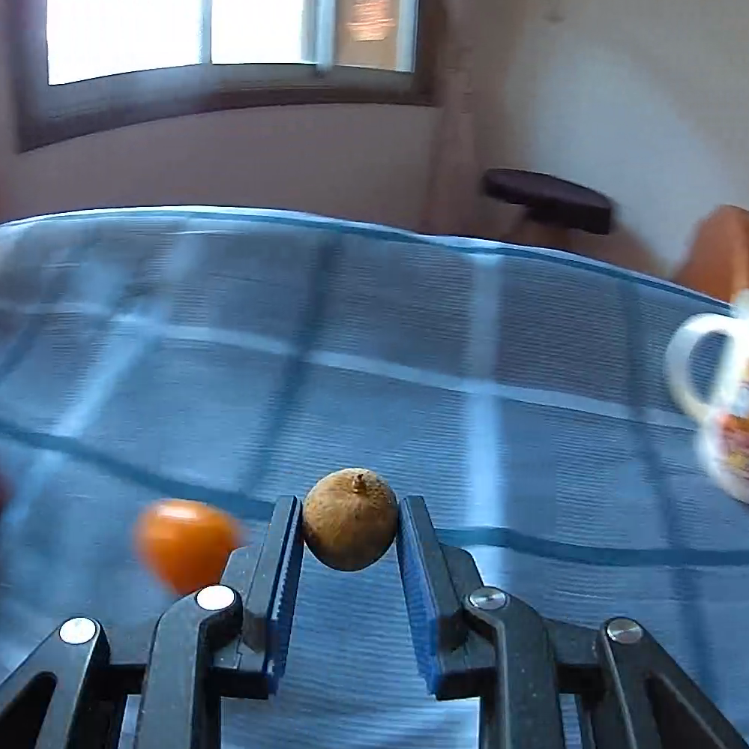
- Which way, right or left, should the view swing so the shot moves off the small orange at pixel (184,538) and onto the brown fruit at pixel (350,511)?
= right
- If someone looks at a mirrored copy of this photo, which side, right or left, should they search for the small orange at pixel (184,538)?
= right
